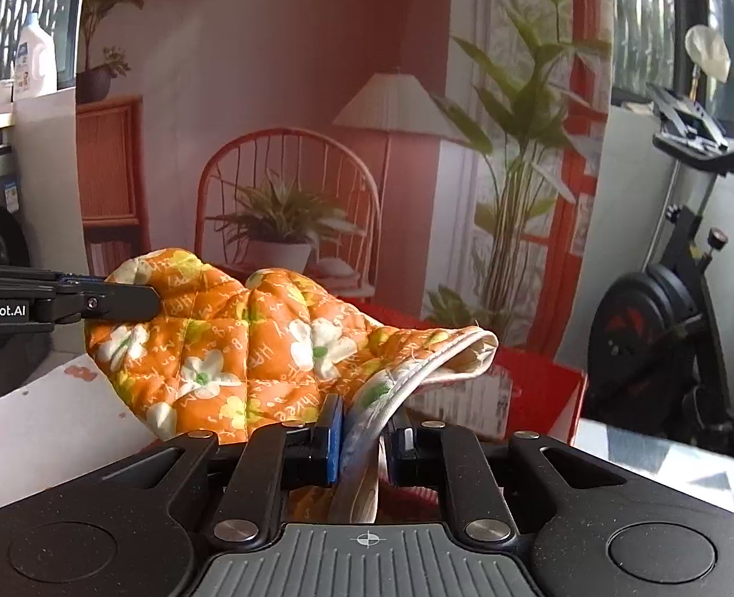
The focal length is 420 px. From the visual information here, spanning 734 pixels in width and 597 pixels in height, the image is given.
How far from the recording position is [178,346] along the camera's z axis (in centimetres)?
19.9

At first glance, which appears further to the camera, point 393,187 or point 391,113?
point 393,187

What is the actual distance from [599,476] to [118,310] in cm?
20.5

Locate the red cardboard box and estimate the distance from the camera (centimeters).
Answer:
(537, 390), 42.1 centimeters

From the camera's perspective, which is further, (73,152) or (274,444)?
(73,152)

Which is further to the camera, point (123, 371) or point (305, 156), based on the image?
point (305, 156)

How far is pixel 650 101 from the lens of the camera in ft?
3.754

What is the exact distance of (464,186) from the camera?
88.7 cm

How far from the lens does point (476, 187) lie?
2.913 feet

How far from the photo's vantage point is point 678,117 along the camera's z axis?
2.545 ft

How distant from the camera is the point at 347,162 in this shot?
2.852 ft

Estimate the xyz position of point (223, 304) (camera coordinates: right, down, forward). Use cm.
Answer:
(-7.5, 0.3, 21.7)

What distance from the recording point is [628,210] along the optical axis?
1.206 meters

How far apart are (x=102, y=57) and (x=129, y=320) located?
927 mm

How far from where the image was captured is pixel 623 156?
3.726ft

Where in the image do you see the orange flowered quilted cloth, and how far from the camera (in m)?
(245,349), 0.194 m

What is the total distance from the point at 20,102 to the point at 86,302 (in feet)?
5.030

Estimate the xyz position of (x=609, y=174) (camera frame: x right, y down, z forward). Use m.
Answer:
(0.766, -0.392, 1.159)

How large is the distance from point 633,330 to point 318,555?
1.246 m
